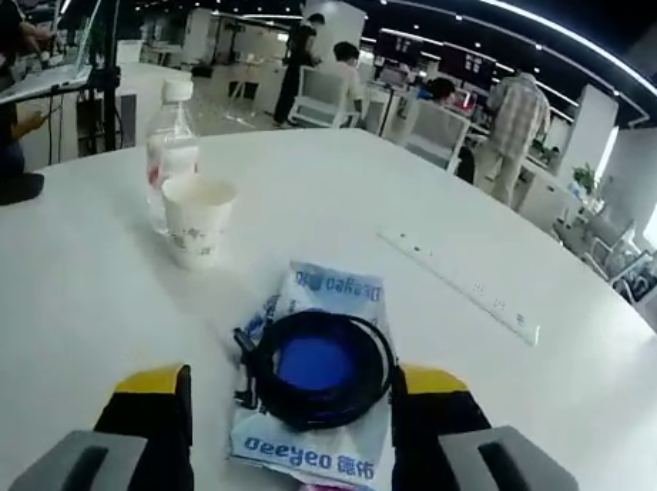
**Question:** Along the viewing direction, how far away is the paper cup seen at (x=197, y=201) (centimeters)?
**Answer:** Somewhere near 27cm.

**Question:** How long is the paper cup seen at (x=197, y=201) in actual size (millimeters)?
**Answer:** Around 91mm, longest side.

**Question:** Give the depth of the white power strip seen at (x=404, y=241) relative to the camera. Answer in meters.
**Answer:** Its depth is about 0.44m.

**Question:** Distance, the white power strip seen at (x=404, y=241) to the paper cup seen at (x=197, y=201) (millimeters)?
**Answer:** Estimated: 311mm.

